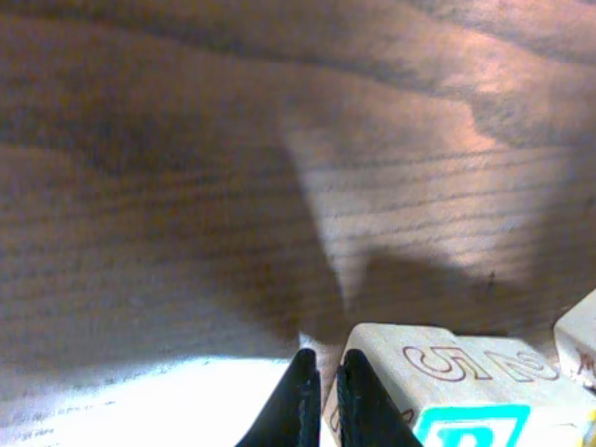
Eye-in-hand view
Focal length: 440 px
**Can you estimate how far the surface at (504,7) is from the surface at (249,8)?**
Approximately 56 mm.

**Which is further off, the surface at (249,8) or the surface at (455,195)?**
The surface at (455,195).

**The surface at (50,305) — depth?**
Approximately 79 mm.

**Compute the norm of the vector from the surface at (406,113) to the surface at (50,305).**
Approximately 77 mm.

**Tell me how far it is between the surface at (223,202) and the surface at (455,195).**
Approximately 55 mm.

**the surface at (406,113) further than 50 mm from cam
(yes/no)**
Yes.

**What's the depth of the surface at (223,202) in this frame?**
Approximately 84 mm.

